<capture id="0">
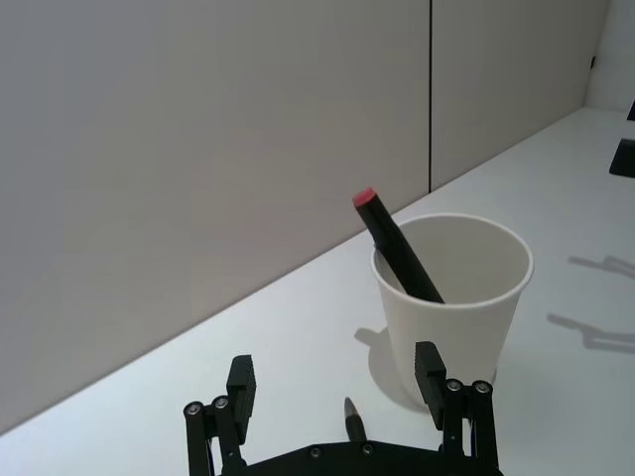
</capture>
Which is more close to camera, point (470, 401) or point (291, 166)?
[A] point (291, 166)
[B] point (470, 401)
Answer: [B] point (470, 401)
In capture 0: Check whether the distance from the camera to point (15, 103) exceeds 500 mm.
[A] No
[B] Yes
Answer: [A] No
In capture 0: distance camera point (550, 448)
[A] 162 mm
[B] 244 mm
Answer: [B] 244 mm
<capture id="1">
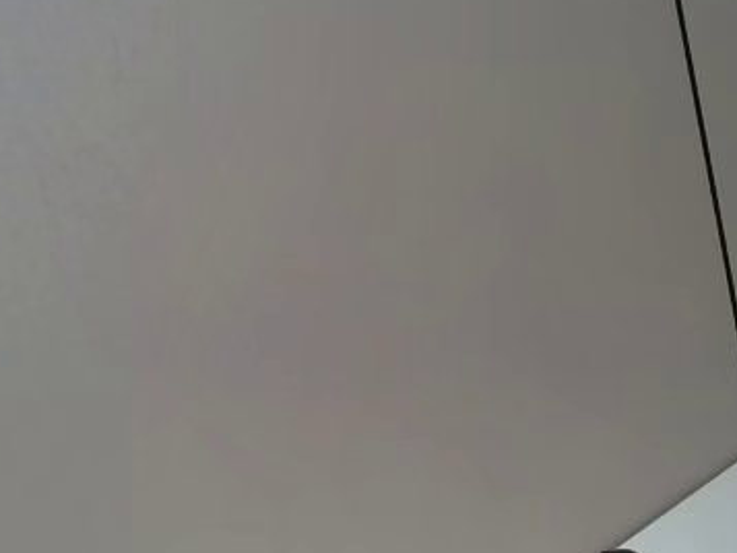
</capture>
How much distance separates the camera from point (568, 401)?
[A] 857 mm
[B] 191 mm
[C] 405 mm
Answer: [C] 405 mm
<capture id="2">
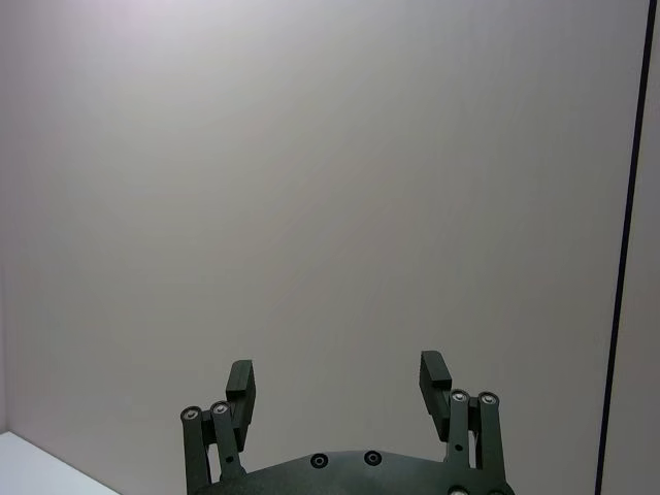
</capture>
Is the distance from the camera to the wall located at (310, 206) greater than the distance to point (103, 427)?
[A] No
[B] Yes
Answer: [A] No
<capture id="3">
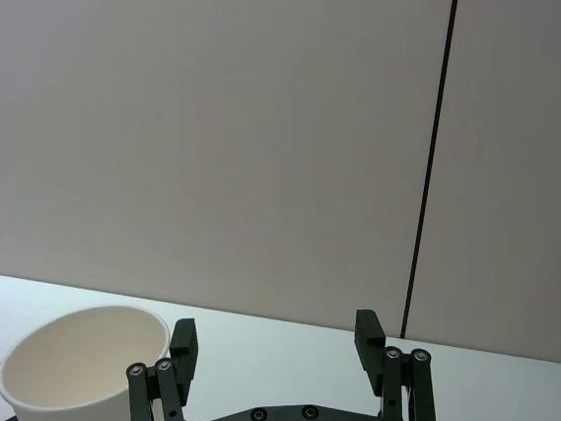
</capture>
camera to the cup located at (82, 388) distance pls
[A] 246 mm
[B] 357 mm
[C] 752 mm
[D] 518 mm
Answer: [A] 246 mm
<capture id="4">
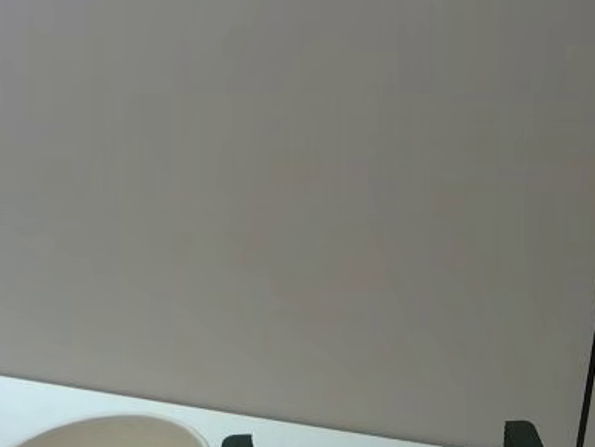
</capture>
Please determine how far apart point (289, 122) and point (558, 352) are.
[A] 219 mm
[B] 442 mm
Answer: [A] 219 mm
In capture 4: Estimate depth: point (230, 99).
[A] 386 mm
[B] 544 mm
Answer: [A] 386 mm
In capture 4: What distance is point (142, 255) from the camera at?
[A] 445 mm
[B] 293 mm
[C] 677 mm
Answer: [A] 445 mm
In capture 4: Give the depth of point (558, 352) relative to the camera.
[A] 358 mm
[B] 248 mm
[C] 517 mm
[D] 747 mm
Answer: [A] 358 mm
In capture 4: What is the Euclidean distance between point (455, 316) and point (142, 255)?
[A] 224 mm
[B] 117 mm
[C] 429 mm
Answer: [A] 224 mm
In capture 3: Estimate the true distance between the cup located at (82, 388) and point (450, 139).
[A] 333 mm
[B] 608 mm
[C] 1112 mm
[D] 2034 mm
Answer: [A] 333 mm
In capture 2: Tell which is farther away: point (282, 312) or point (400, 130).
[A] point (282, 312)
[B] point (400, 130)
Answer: [A] point (282, 312)
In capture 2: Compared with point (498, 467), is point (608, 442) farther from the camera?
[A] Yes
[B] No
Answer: [A] Yes
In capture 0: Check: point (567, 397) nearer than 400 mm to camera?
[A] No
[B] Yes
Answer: [B] Yes
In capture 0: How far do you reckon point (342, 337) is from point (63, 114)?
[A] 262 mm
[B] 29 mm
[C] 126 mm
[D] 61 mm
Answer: [A] 262 mm
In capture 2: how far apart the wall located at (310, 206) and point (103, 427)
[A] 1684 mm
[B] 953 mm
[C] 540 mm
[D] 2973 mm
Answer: [C] 540 mm
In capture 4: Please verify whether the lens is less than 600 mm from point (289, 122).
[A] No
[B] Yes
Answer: [B] Yes
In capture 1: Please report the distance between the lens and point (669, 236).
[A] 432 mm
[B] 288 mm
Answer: [A] 432 mm
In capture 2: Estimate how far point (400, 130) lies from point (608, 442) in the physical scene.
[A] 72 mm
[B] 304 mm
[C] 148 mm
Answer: [B] 304 mm
